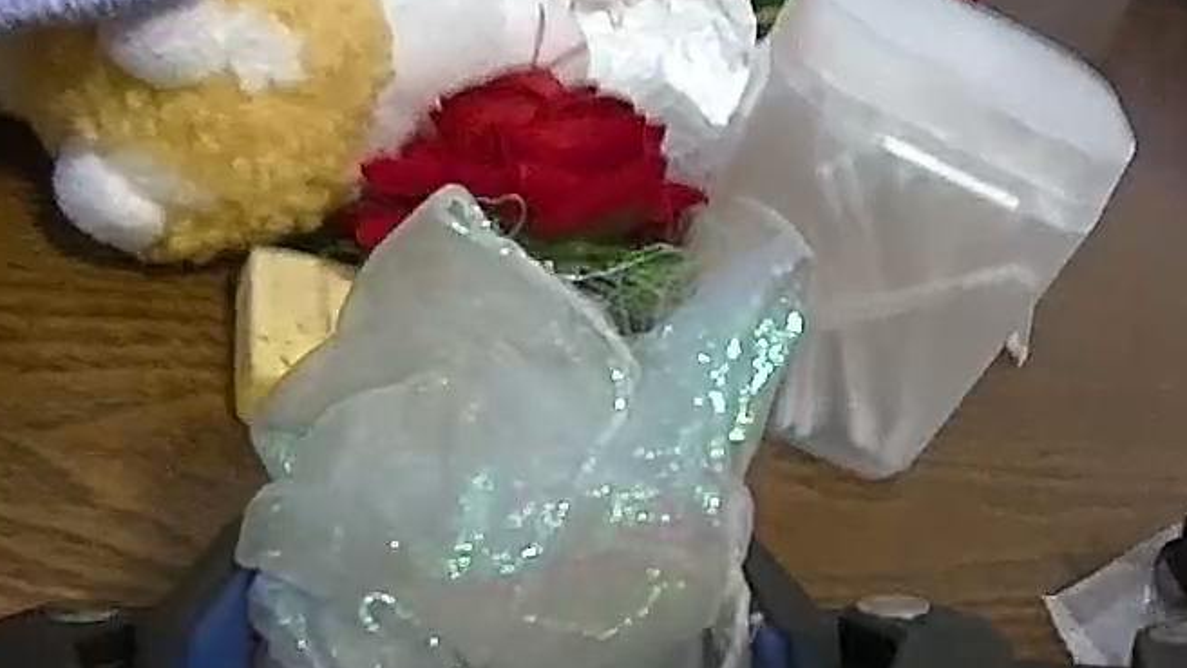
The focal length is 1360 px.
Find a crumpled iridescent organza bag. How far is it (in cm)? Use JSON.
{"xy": [518, 547], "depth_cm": 12.0}
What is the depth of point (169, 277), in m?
0.23
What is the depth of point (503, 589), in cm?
11.9
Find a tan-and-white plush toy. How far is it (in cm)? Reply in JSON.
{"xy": [245, 76], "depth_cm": 20.4}
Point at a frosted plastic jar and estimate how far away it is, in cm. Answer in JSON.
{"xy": [934, 200], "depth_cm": 22.1}
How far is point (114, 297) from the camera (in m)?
0.22
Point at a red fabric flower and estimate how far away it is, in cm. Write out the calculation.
Pixel: (538, 156)
Edges: (368, 164), (666, 155)
Size in the image = √((666 − 368)² + (164 − 155)²) = 298 px
Real size ≈ 5.2 cm
Depth = focal length × real size ÷ size in the image = 1360 × 5.2 ÷ 298 = 23.7 cm
